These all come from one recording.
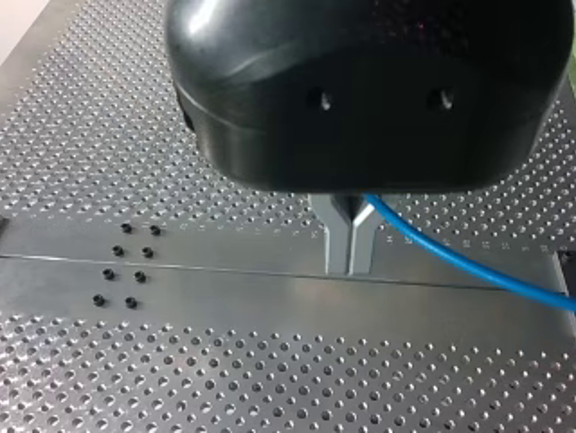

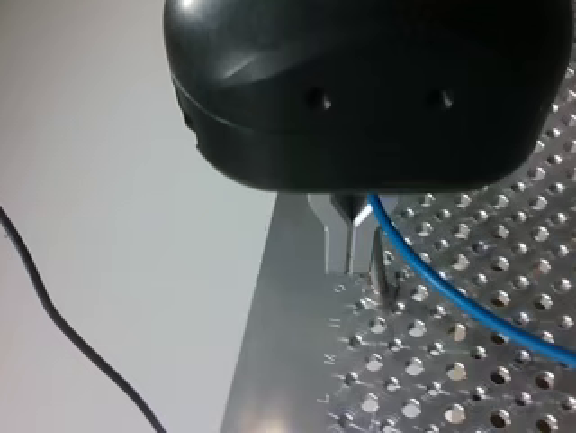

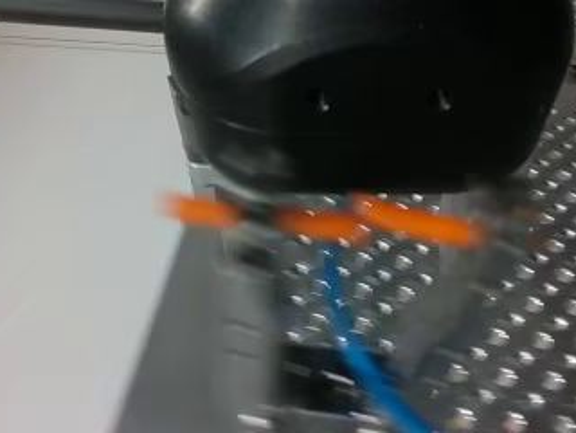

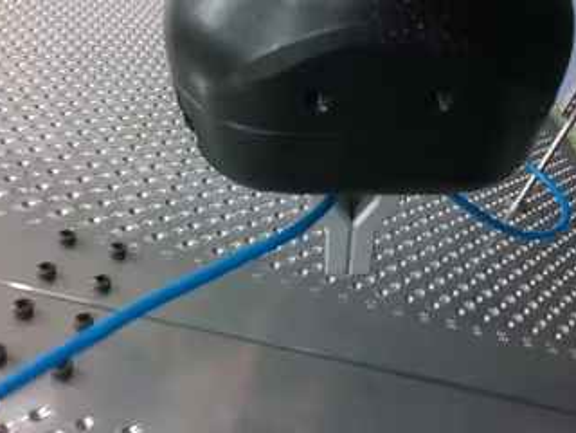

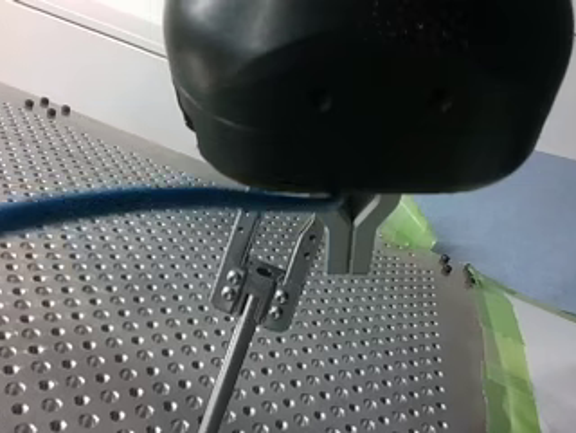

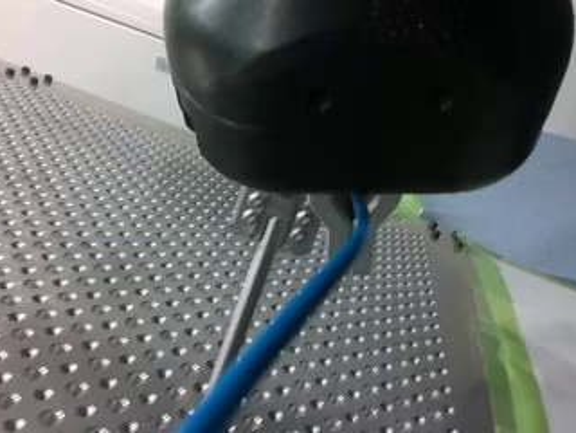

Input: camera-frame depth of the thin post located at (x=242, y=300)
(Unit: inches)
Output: 8.6
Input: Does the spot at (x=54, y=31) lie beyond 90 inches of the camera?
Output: No.
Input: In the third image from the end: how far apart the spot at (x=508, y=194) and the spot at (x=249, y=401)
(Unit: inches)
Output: 16.2
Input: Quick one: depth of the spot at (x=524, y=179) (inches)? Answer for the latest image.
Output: 34.7
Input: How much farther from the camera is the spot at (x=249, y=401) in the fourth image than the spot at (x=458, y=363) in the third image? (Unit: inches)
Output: 1.9
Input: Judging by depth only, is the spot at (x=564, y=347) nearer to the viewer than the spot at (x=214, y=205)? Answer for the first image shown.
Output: Yes.
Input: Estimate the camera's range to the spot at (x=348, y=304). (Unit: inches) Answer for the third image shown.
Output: 9.8
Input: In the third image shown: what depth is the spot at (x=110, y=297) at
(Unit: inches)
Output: 10.3
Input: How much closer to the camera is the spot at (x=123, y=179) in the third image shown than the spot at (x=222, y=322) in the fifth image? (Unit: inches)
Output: 2.0
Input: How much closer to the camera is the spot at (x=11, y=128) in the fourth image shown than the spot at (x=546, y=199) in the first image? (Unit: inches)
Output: 7.8
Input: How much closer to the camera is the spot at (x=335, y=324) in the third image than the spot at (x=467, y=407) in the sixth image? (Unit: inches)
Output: 3.6
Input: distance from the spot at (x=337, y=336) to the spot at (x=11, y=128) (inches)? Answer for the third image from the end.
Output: 11.0
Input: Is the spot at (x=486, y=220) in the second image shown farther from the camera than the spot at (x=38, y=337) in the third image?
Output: Yes.
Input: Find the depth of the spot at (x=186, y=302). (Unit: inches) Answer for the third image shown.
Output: 9.9
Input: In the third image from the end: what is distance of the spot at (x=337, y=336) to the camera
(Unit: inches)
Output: 13.1
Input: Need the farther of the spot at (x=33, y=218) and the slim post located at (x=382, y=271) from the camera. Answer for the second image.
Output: spot at (x=33, y=218)
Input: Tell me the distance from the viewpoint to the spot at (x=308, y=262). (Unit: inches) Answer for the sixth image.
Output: 17.8
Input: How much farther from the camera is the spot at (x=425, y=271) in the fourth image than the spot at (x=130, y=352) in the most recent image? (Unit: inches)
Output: 5.3
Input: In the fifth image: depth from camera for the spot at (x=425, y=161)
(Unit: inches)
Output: 3.4
